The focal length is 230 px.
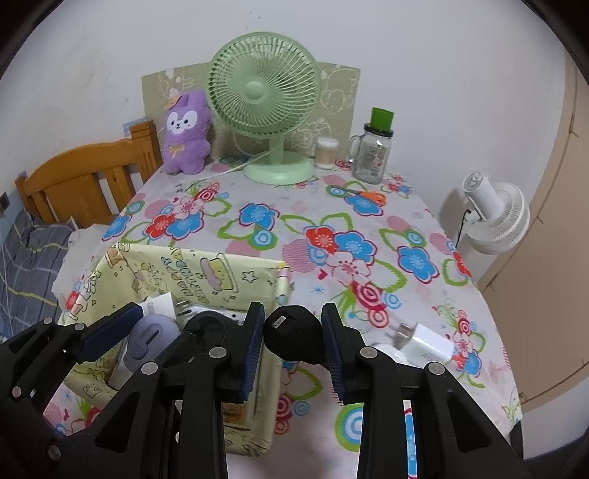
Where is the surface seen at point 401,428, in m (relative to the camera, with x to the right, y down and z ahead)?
(0.029, 0.049, 0.039)

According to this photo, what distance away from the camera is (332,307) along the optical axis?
111mm

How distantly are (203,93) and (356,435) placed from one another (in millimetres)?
707

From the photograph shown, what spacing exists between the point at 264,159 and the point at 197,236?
0.920 ft

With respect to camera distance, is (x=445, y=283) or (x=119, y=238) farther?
(x=119, y=238)

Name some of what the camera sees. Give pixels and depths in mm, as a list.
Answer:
- green fan (265,88): 318 mm
- black key (293,336): 110 mm
- flowered table (294,228): 381 mm

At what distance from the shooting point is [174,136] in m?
0.459

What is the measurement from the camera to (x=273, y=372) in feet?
0.407

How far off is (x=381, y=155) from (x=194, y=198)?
1.407 feet

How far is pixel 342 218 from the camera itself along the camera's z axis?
0.413 m

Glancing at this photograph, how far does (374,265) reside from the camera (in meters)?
0.329

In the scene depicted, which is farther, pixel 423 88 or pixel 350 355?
pixel 423 88

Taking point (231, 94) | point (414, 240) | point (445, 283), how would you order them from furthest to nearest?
1. point (414, 240)
2. point (231, 94)
3. point (445, 283)

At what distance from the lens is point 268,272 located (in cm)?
19.7

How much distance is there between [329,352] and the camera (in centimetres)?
8.8

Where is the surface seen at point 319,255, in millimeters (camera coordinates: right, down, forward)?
(36, 23, 329)

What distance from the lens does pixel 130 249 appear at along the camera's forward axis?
7.53 inches

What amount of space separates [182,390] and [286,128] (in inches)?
16.87
